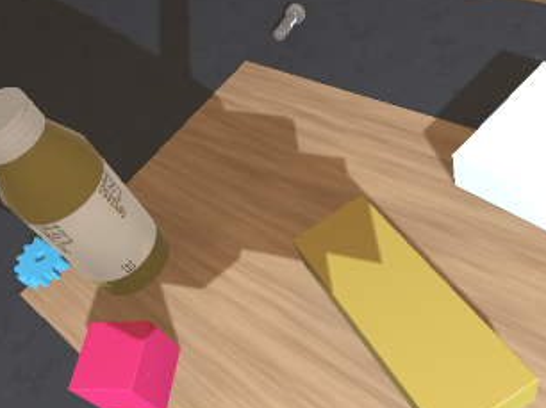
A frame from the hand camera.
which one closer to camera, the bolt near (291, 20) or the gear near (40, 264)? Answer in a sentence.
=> Of the bolt near (291, 20) and the gear near (40, 264), nearest the camera position is the gear.
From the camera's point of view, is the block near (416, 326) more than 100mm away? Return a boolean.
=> true
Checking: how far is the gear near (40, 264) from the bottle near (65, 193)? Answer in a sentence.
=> The real-world distance between the gear near (40, 264) and the bottle near (65, 193) is approximately 99mm.
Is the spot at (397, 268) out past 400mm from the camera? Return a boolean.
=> false
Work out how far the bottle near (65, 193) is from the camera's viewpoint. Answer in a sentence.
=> The range from the camera to the bottle near (65, 193) is 230mm.
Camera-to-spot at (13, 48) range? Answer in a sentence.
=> The spot at (13, 48) is at a depth of 504mm.
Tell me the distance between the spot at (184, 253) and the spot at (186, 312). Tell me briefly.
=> Straight-line distance, the spot at (184, 253) to the spot at (186, 312): 36mm.
